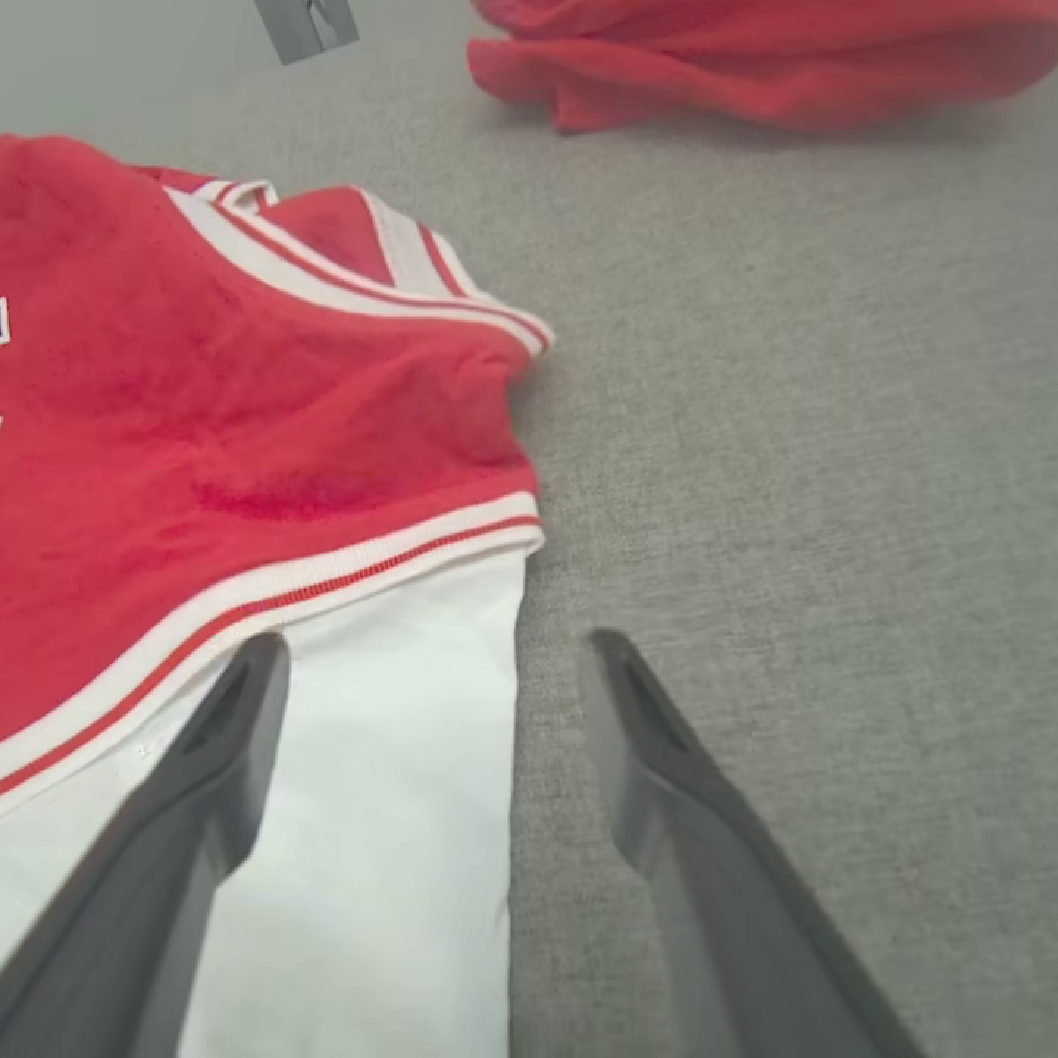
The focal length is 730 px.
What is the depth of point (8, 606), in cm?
17.4
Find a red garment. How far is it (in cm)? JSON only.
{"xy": [798, 63], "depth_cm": 18.6}
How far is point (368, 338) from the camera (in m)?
0.159
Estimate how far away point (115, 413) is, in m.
0.186
